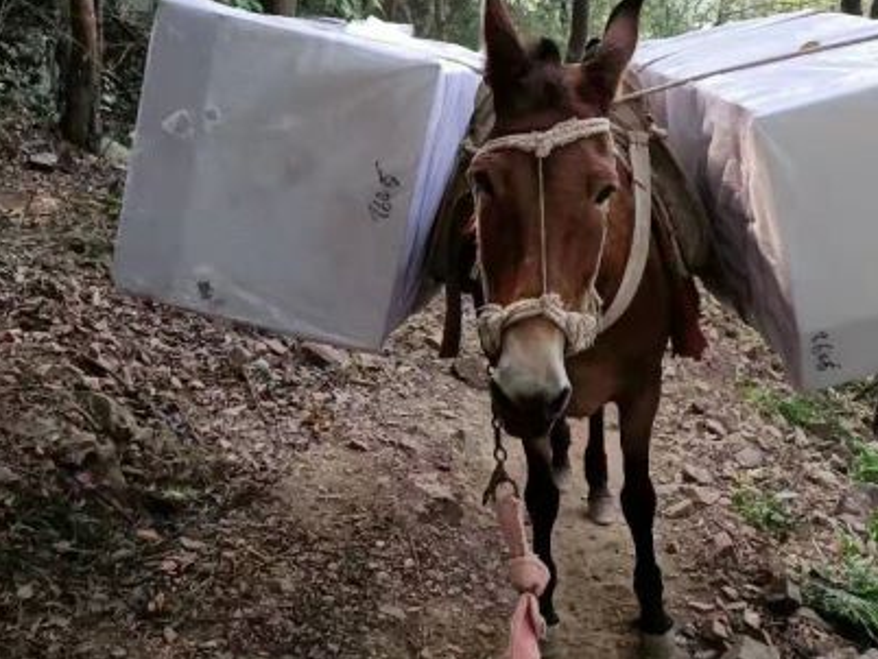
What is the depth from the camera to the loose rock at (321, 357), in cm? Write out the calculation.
Edge pixels: (301, 351), (349, 361)
Physical span parallel to the image plane ≈ 27.2 cm
Apparent span = sqrt((349 - 301)^2 + (361 - 351)^2) = 49 px
Focal length ≈ 930 px
Distance from the camera = focal length * physical span / apparent span = 930 * 27.2 / 49 = 516.2 cm
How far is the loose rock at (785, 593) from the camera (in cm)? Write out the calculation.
Edge pixels: (783, 576), (783, 617)
Physical span parallel to the image plane ≈ 16.6 cm
Apparent span = 617 - 576 = 41 px
Distance from the camera = focal length * physical span / apparent span = 930 * 16.6 / 41 = 376.5 cm
